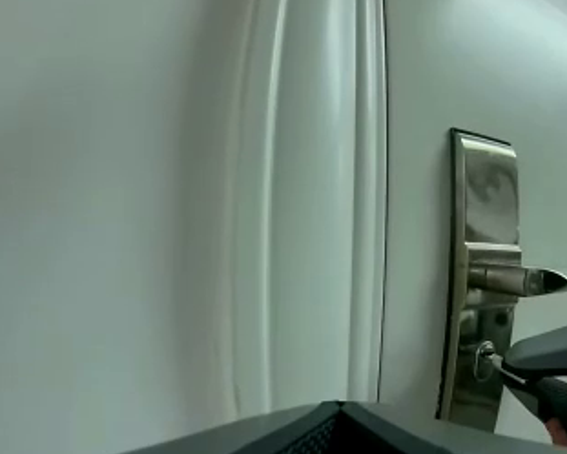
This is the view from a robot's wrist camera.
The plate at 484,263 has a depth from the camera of 18.6 cm.
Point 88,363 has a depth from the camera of 18.1 cm.
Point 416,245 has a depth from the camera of 19.9 cm.
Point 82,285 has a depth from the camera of 18.7 cm.
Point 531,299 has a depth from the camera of 19.5 cm.
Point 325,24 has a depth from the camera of 19.7 cm.
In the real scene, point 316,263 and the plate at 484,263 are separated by 14.1 cm, point to point.
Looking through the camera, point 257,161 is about 18.0 cm away.
